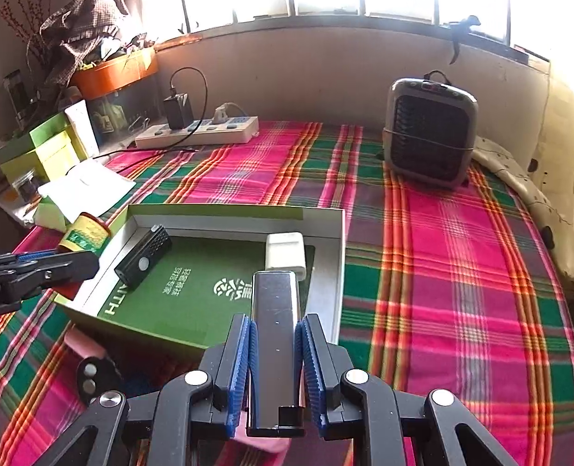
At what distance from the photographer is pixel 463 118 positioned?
0.267m

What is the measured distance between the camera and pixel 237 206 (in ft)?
0.886

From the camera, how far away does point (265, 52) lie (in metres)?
0.519

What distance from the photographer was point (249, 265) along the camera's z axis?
0.840 ft

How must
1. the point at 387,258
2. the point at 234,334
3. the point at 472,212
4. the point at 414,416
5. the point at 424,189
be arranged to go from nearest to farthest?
the point at 414,416 → the point at 234,334 → the point at 387,258 → the point at 472,212 → the point at 424,189

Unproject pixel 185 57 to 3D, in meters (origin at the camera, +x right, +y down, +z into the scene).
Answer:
(-0.246, -0.447, 0.583)

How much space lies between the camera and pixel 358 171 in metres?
0.377

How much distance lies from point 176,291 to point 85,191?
0.267 m

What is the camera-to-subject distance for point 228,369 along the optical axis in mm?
80

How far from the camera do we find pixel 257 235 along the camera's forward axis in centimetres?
28.3

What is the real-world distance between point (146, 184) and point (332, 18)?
455 mm

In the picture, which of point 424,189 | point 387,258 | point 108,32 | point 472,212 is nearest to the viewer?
point 387,258

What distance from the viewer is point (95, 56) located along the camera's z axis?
1.558 ft

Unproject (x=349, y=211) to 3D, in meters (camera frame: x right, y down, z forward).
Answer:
(0.069, -0.024, 0.309)

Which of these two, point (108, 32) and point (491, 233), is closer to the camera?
point (491, 233)

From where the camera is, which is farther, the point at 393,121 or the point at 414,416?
the point at 393,121

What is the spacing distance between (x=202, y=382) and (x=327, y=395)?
0.036 meters

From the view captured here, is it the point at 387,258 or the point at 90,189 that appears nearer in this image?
the point at 387,258

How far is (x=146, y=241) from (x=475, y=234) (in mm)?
348

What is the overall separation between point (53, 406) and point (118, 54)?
0.692 m

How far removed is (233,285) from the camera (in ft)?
0.785

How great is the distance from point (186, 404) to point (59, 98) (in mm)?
811

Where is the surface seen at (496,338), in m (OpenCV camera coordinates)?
(0.175, 0.083, 0.176)
